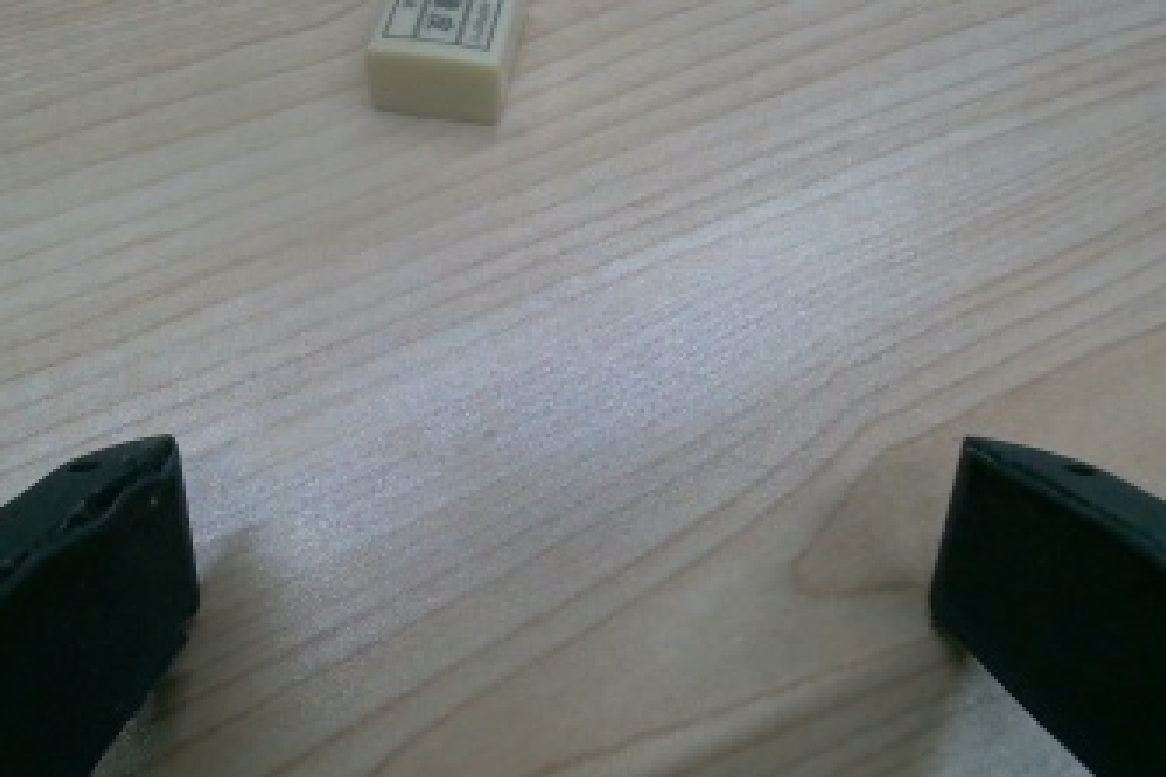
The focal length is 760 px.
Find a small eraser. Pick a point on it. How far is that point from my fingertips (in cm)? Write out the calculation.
Where the fingertips would meet: at (551, 470), depth ~ 11.4 cm
Small eraser: at (442, 47), depth ~ 12.2 cm
Forward = object depth - fingertip depth = 12.2 - 11.4 = 0.8 cm
Right of the fingertips ~ -1.7 cm
Down from the fingertips ~ -6.8 cm
Distance = sqrt(forward**2 + right**2 + down**2) = sqrt(0.8**2 + (-1.7)**2 + (-6.8)**2) = 7.1 cm
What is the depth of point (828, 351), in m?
0.11
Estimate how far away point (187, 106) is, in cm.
13.3
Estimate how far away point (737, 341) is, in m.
0.11
